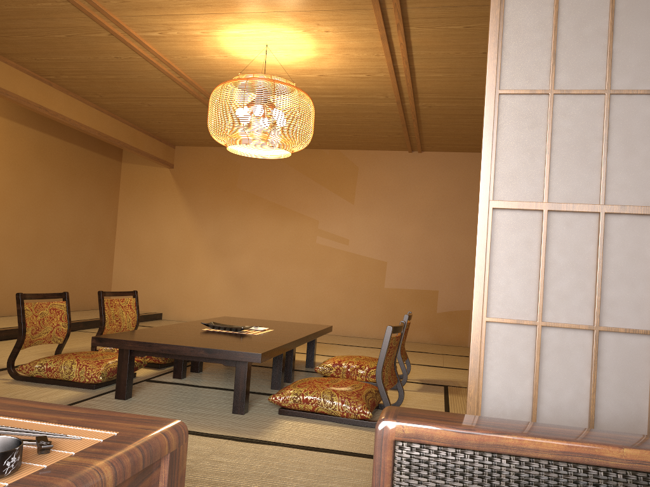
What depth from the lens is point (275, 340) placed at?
353 centimetres

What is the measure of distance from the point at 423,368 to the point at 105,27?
3.82 m

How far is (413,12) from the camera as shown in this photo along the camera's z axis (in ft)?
11.8

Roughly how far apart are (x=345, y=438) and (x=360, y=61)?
117 inches

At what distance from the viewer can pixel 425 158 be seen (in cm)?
738

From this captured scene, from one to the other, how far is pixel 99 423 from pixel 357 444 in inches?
73.5

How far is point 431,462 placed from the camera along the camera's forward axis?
1032mm

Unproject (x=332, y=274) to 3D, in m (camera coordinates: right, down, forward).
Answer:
(0.11, 0.26, 7.55)

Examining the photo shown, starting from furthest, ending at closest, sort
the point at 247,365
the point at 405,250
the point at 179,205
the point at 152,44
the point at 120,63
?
the point at 179,205
the point at 405,250
the point at 120,63
the point at 152,44
the point at 247,365

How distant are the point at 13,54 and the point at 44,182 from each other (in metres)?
2.16

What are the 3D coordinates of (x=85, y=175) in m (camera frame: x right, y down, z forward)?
(-3.17, -1.05, 7.45)

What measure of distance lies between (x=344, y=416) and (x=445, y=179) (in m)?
4.92

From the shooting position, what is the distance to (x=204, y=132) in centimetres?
716

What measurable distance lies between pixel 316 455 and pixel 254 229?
5565mm

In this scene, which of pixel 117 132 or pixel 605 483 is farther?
pixel 117 132

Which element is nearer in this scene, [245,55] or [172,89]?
[245,55]

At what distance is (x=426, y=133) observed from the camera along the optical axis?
6487mm

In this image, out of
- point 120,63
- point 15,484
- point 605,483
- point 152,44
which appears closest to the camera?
point 15,484

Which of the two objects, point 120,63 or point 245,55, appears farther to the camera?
point 120,63

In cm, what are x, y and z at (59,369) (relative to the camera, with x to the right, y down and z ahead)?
(-161, 70, 342)

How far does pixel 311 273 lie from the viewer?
761 cm

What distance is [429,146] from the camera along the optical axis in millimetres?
7114

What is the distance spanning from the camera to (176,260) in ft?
26.3
